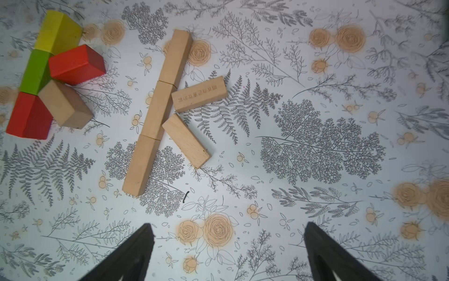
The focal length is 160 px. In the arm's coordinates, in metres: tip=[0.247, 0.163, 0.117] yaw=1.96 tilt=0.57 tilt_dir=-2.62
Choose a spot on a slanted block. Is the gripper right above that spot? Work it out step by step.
Slanted block: pixel (59, 33)
Where the gripper would land: (235, 190)
Error right in the picture ≈ -0.259 m
Error up in the picture ≈ 0.211 m
Picture right, in the arm's axes = (cos(yaw), sin(yaw)) = (cos(1.96), sin(1.96)) = (-0.379, 0.925)
Picture up, in the arm's axes = (-sin(yaw), cos(yaw)) = (-0.925, -0.379)
Move = error right × picture right + error up × picture up = -0.259 × (-0.379, 0.925) + 0.211 × (-0.925, -0.379) = (-0.097, -0.320) m
Goal = tip + move = (0.247, 0.163) + (-0.097, -0.320) = (0.150, -0.157) m
Length of the move = √((-0.097)² + (-0.320)²) = 0.334 m
Lined up (within 0.02 m)? 0.334 ≥ 0.02, so no
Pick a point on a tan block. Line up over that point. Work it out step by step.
Tan block: pixel (63, 101)
Where the gripper would land: (235, 190)
Error right in the picture ≈ -0.237 m
Error up in the picture ≈ 0.112 m
Picture right, in the arm's axes = (cos(yaw), sin(yaw)) = (cos(1.96), sin(1.96)) = (-0.379, 0.925)
Picture up, in the arm's axes = (-sin(yaw), cos(yaw)) = (-0.925, -0.379)
Move = error right × picture right + error up × picture up = -0.237 × (-0.379, 0.925) + 0.112 × (-0.925, -0.379) = (-0.014, -0.262) m
Goal = tip + move = (0.247, 0.163) + (-0.014, -0.262) = (0.233, -0.099) m
Length of the move = √((-0.014)² + (-0.262)²) = 0.262 m
Lined up before the move (within 0.02 m)? 0.262 ≥ 0.02, so no
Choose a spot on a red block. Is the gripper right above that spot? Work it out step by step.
Red block: pixel (77, 65)
Where the gripper would land: (235, 190)
Error right in the picture ≈ -0.222 m
Error up in the picture ≈ 0.160 m
Picture right, in the arm's axes = (cos(yaw), sin(yaw)) = (cos(1.96), sin(1.96)) = (-0.379, 0.925)
Picture up, in the arm's axes = (-sin(yaw), cos(yaw)) = (-0.925, -0.379)
Move = error right × picture right + error up × picture up = -0.222 × (-0.379, 0.925) + 0.160 × (-0.925, -0.379) = (-0.064, -0.266) m
Goal = tip + move = (0.247, 0.163) + (-0.064, -0.266) = (0.183, -0.103) m
Length of the move = √((-0.064)² + (-0.266)²) = 0.274 m
Lined up (within 0.02 m)? 0.274 ≥ 0.02, so no
